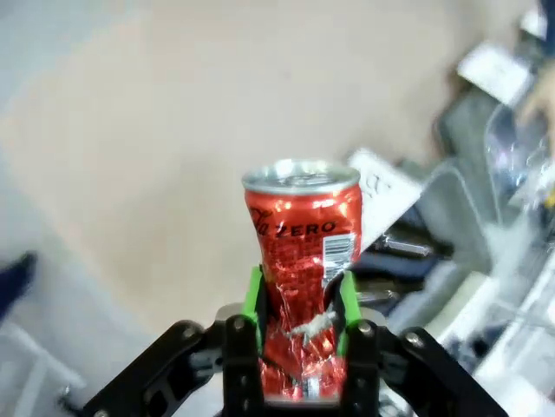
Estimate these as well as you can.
What's the camera depth reading for the surface at x=339, y=124 (cm)? Just the number. 34.8
How far is the surface at x=143, y=231 away from the surface at x=339, y=124 (cm)? Just the number. 24.9
Estimate the camera's range to the surface at x=143, y=231. Give it in cm. Just the number. 31.6
From where this photo was taken, how far away is the surface at x=249, y=144 (cm)? Just the number. 33.7
Distance, the surface at x=294, y=82 to the surface at x=439, y=43 (cm)? Just the number. 24.4
